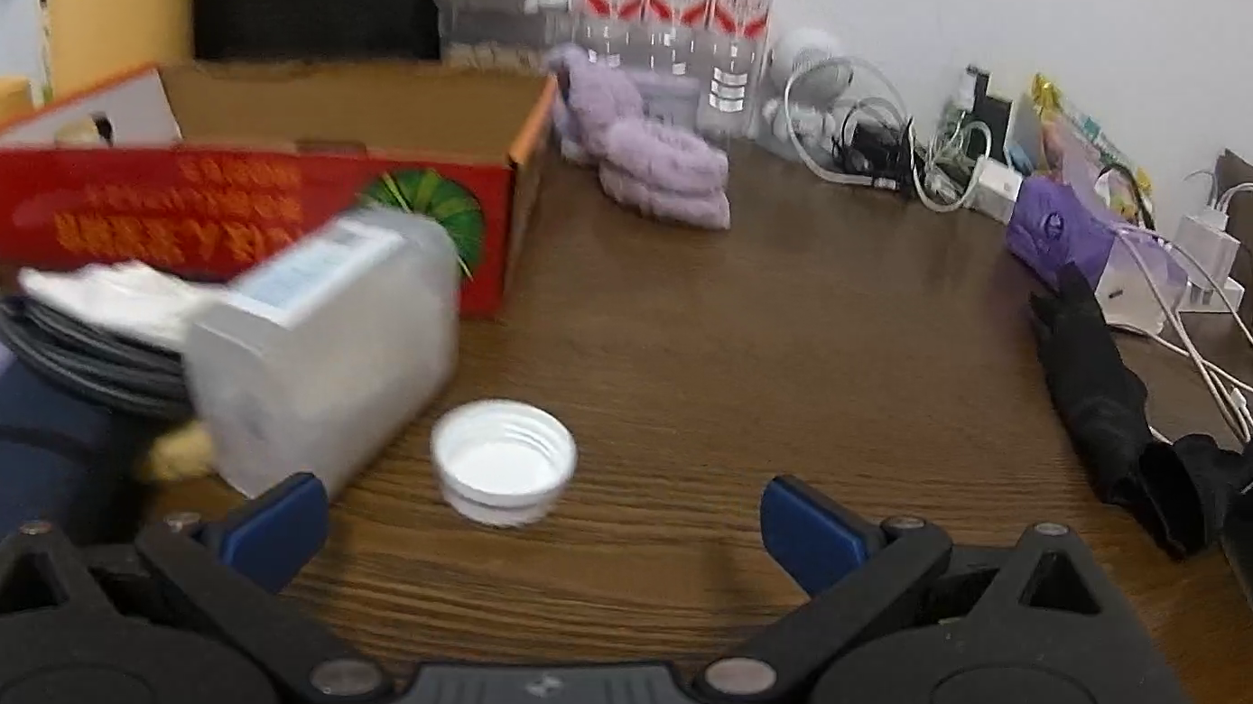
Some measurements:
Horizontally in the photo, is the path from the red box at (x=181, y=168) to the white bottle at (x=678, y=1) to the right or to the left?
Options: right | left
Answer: right
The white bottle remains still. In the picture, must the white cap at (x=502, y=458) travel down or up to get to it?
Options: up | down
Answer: up
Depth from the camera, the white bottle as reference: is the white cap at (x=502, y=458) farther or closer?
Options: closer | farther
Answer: closer
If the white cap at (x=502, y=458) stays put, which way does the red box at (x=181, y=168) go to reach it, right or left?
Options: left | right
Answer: right
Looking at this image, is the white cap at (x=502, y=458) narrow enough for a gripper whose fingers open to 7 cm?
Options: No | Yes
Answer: Yes
